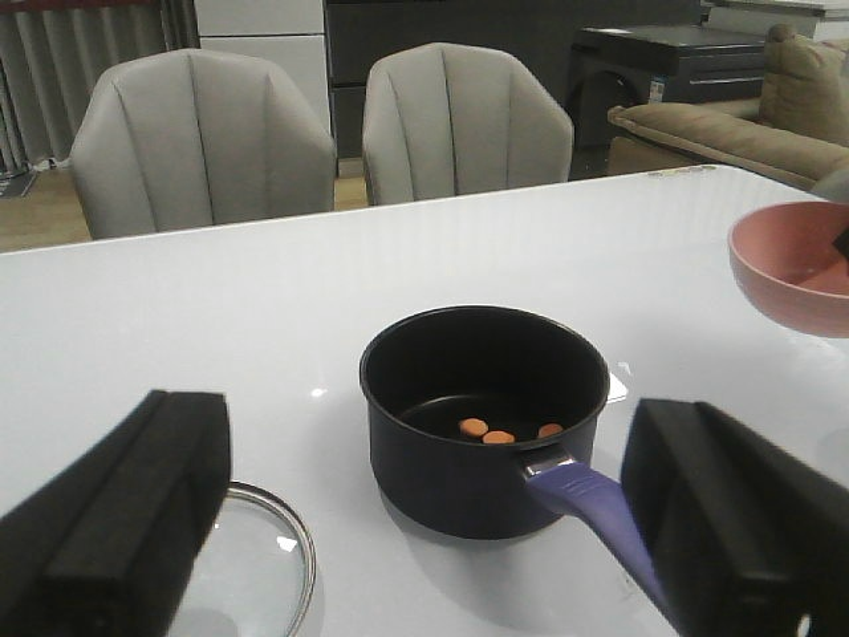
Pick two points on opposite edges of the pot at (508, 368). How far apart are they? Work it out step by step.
Physical span ≈ 16.0 cm
Edges: (492, 537), (562, 326)
Apparent span = √((562 - 492)² + (537 - 326)²) = 222 px
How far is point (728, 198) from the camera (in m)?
1.013
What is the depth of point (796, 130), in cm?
179.9
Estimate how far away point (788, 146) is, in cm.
149.8
